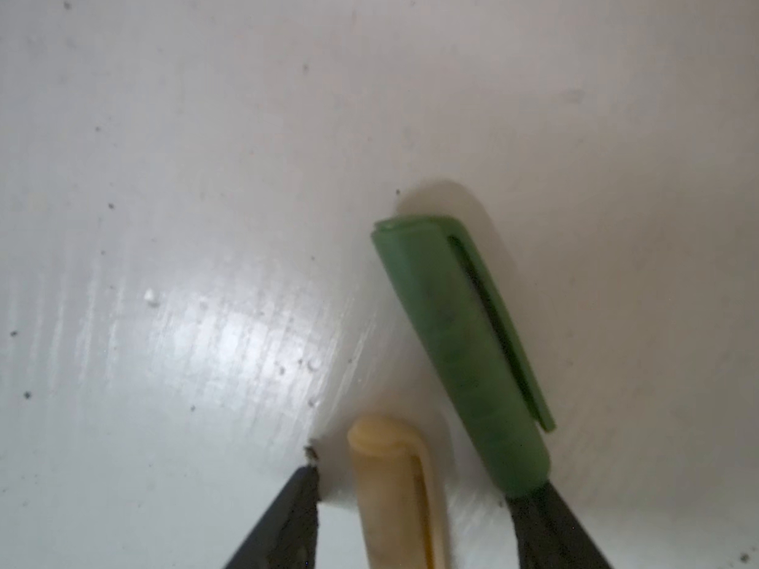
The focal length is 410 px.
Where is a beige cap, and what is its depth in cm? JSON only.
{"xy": [401, 529], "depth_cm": 9.3}
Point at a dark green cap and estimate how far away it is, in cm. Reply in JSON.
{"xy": [462, 356], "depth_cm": 7.8}
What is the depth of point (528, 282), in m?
0.085
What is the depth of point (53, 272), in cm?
8.6
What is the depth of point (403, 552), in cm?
9.4
